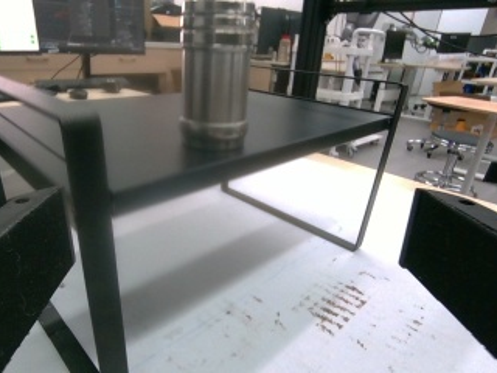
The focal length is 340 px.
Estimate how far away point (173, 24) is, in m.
2.741
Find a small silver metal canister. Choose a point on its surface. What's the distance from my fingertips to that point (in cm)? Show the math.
Where the fingertips would meet: at (231, 209), depth ≈ 11.4 cm
Small silver metal canister: at (219, 20), depth ≈ 17.0 cm
Ahead = object depth − fingertip depth = 17.0 − 11.4 = 5.6 cm
Right of the fingertips ≈ -0.1 cm
Down from the fingertips ≈ -9.1 cm
Total distance = √(ahead² + right² + down²) = √(5.6² + (-0.1)² + (-9.1)²) = 10.7 cm
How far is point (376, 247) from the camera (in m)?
0.385
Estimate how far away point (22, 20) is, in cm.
135.3
